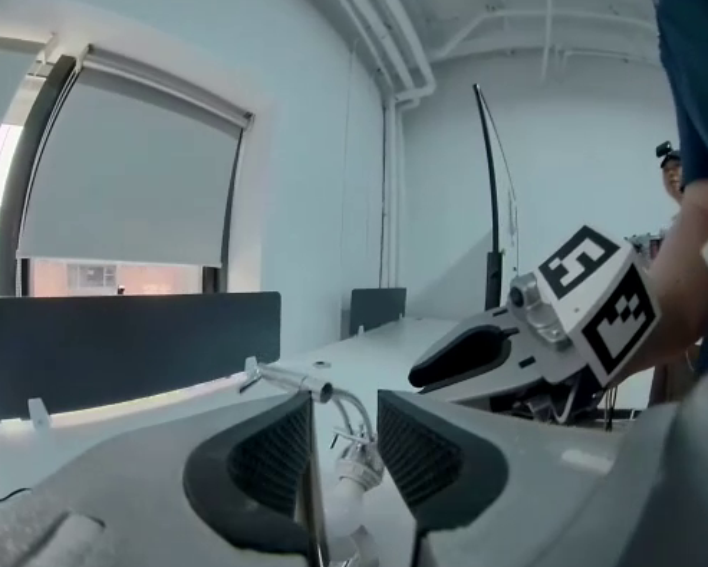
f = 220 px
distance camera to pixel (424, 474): 6.8 centimetres.
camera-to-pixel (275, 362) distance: 73.2 centimetres.
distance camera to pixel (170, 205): 59.9 centimetres.
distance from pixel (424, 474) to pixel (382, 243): 161.7 centimetres.
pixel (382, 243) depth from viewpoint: 162.7 centimetres.
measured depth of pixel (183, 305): 43.7 centimetres.
